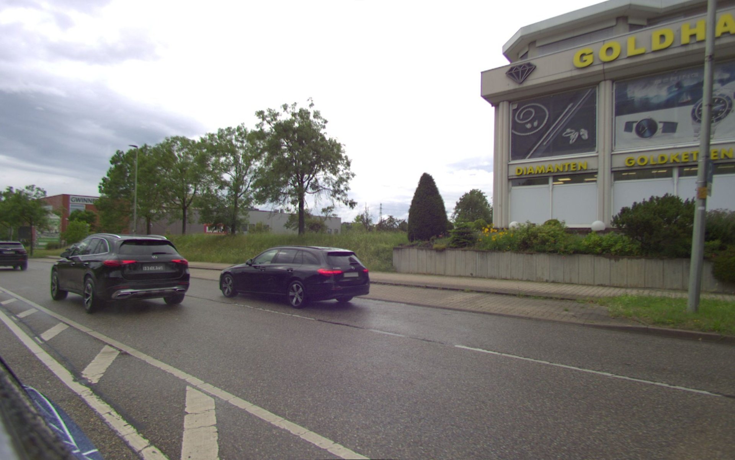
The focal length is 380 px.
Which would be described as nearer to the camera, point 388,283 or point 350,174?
point 388,283

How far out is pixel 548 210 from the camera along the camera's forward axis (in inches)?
794

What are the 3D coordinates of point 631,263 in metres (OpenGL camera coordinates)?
(9.24, -1.15, -13.10)

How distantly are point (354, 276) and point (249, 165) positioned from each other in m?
27.5

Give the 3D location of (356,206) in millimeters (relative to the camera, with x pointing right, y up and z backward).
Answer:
(-361, 1501, -26332)

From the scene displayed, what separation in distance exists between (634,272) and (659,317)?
22.1 ft

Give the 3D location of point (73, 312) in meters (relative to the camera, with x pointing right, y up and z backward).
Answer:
(-6.34, -1.78, -8.41)

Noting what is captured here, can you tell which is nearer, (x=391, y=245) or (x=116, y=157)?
(x=391, y=245)

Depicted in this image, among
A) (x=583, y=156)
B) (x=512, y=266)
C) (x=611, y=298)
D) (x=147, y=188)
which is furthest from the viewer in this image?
(x=147, y=188)

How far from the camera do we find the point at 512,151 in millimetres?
21357

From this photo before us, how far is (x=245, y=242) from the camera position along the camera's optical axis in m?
31.7

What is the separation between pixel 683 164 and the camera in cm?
1658

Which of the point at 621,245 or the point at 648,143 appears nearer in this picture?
the point at 621,245

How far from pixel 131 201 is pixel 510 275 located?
44.2 metres

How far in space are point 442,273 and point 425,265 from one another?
0.88 metres

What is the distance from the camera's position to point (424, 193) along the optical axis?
66.8 ft

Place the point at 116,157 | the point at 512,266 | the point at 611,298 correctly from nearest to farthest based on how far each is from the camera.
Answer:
the point at 611,298 → the point at 512,266 → the point at 116,157

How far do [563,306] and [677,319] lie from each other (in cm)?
258

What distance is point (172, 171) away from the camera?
4825 cm

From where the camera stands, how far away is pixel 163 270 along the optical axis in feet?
23.4

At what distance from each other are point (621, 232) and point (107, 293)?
54.2 feet

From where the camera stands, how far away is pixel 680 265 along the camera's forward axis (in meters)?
12.3

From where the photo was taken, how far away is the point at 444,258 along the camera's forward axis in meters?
17.6
